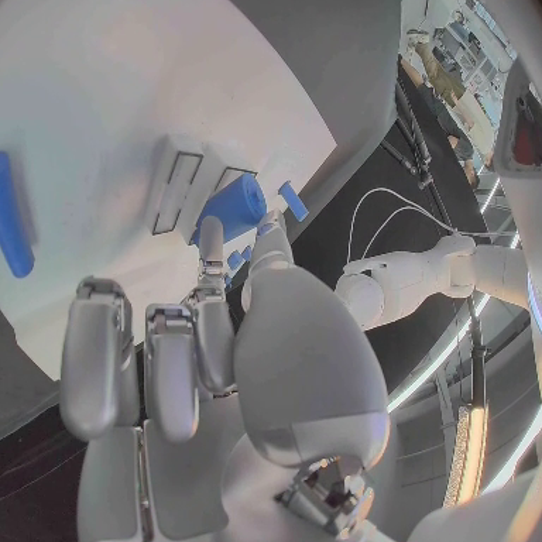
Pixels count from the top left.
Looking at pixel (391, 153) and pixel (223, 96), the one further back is pixel (391, 153).
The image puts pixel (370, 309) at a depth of 12.2 in.
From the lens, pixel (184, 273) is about 9.0 in away.
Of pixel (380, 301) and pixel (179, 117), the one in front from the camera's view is pixel (179, 117).
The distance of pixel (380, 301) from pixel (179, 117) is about 13.8 in.
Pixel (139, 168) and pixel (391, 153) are 29.4 in apart.
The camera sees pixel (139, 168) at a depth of 3.3 in.
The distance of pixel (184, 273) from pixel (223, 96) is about 7.2 in.
